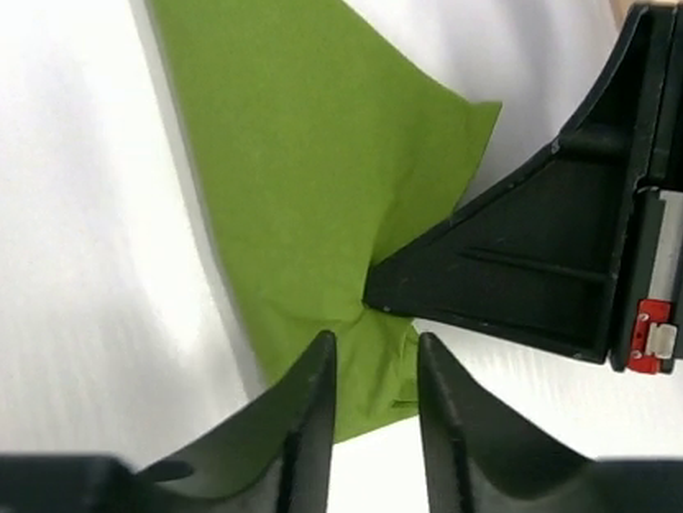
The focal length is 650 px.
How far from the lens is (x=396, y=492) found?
0.710 feet

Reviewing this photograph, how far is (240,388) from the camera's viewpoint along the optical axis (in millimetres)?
203

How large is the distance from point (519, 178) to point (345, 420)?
0.312 feet

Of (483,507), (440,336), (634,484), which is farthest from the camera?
(440,336)

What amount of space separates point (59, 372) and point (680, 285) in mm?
169

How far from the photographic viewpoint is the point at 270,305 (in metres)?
0.20

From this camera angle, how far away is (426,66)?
24.1cm

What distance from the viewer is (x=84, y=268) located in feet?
0.63

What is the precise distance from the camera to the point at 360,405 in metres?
0.21

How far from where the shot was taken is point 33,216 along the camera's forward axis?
0.19 metres

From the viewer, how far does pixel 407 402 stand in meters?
0.22

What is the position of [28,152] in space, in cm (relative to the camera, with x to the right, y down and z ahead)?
(-8.9, -3.0, 19.1)

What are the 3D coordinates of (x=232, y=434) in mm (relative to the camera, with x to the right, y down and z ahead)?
(-15, 25, 91)

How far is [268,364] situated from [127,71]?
10.0 cm

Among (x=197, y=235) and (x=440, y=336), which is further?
(x=440, y=336)

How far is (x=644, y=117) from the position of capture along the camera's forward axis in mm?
164

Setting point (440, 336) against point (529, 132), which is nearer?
point (440, 336)

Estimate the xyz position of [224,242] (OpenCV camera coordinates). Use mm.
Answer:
(-36, -4, 205)

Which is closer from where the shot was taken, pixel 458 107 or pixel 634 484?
pixel 634 484

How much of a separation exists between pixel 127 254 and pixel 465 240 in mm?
102

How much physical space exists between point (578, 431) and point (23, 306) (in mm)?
199

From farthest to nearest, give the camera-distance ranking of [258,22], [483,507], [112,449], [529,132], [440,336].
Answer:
1. [529,132]
2. [440,336]
3. [258,22]
4. [112,449]
5. [483,507]

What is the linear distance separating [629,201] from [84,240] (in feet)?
0.51
